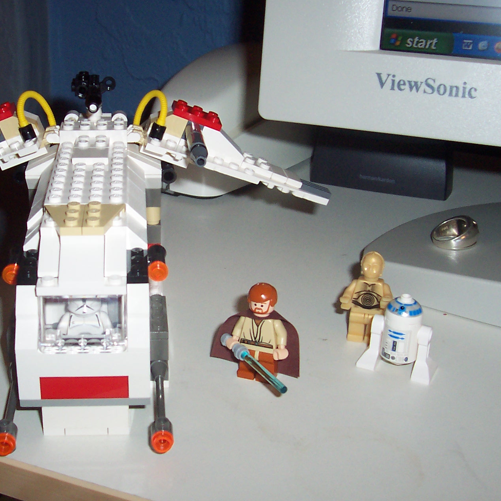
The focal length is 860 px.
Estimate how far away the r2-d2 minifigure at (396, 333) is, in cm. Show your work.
Edges: (408, 294), (391, 363)
True size ≈ 3.0 cm
Apparent size = √((408 − 391)² + (363 − 294)²) = 71 px
Depth = focal length × true size ÷ apparent size = 860 × 3.0 ÷ 71 = 36.3 cm
